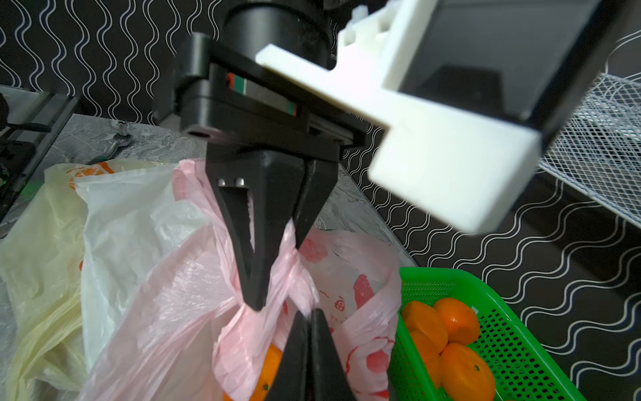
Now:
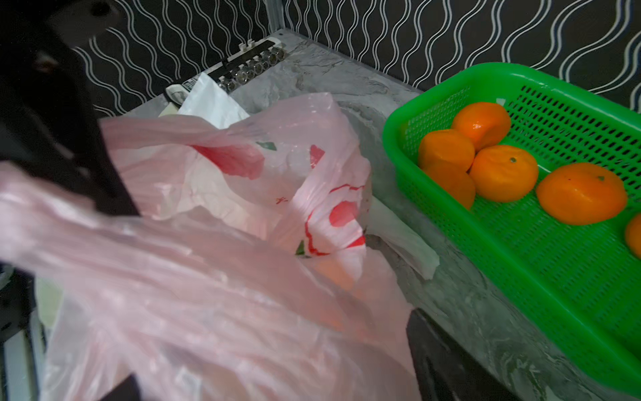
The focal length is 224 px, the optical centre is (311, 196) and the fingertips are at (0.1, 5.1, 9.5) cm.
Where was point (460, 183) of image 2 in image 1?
[432, 361]
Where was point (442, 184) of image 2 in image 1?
[418, 353]
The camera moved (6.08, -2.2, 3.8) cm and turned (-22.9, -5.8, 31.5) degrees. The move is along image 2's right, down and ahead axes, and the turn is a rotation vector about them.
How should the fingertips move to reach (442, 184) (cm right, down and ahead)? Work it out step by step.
In image 1: (418, 353)
Lens distortion: small, but non-square pixels can throw off triangulation
Depth by eye ≈ 27.8 cm
Right of the camera ≈ 16.4 cm
Down from the camera ≈ -1.4 cm
From the fingertips = (right, down, depth) - fingertips = (16.4, -1.4, 27.8) - (0.1, 5.1, 9.5) = (16.3, -6.5, 18.3) cm
Between the fingers? no
